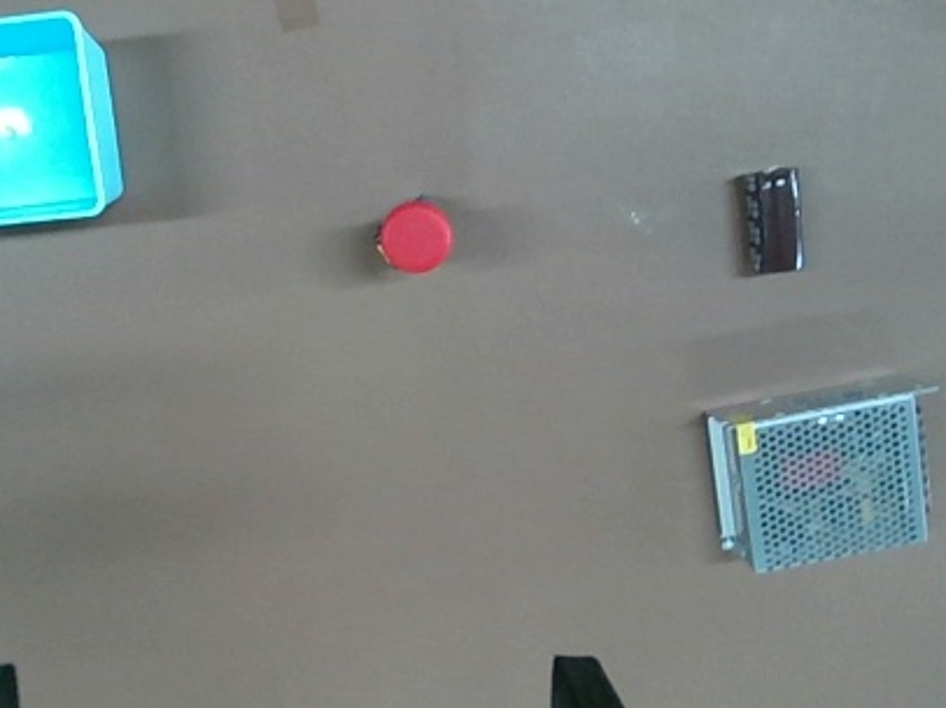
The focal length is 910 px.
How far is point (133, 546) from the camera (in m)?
0.602
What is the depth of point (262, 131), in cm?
55.4
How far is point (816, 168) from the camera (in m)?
0.556
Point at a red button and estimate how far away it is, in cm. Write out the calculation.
Pixel: (415, 238)
Opposite edges: (378, 236), (453, 236)
Apparent span = 453 - 378 = 75 px
Physical span ≈ 4.0 cm
Distance = focal length × physical span / apparent span = 910 × 4.0 / 75 = 48.5 cm
